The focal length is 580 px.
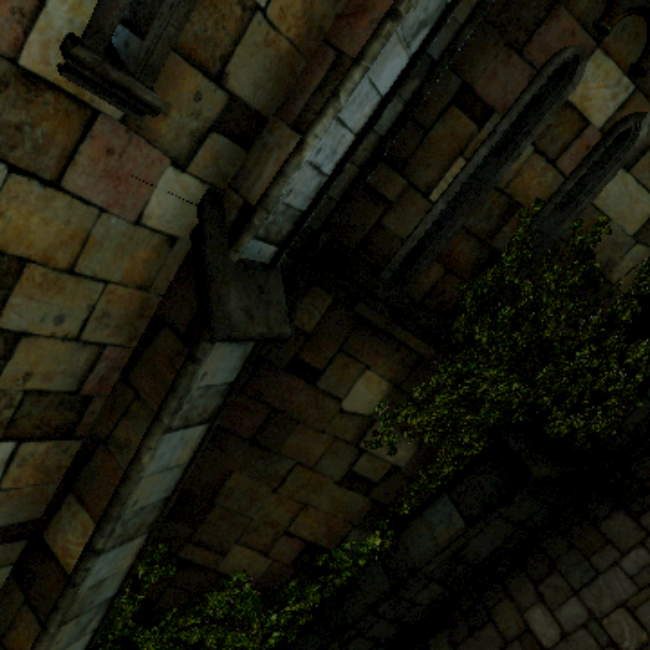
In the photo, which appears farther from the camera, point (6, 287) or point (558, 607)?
point (558, 607)

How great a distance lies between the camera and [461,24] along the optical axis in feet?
15.6

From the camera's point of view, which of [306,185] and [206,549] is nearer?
[306,185]

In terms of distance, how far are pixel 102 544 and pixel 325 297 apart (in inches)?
123

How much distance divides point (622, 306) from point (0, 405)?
6.67 metres

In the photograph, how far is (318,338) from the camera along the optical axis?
599cm

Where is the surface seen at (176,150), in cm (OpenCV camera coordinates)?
(-88, -100, 334)

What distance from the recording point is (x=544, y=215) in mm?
6161

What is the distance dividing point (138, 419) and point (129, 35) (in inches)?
95.2

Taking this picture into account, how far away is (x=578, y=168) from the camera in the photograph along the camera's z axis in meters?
6.04

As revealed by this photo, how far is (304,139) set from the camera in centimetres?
361

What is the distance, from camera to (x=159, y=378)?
393cm

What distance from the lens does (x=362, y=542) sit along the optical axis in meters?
6.81

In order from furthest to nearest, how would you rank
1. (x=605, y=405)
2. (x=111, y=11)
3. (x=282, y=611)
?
(x=282, y=611)
(x=605, y=405)
(x=111, y=11)

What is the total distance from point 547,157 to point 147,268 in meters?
4.09

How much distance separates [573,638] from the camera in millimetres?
5793

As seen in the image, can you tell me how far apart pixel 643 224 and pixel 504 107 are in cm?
212

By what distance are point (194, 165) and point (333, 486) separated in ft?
14.5

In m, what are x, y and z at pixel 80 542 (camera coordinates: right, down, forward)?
(-1.89, 1.68, 4.12)

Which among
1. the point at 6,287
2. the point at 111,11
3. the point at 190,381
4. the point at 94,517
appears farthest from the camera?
the point at 94,517

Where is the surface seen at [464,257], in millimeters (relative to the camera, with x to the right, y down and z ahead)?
(1352, -652, 6162)

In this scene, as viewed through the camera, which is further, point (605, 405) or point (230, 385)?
point (605, 405)

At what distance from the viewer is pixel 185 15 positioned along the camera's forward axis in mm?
2839
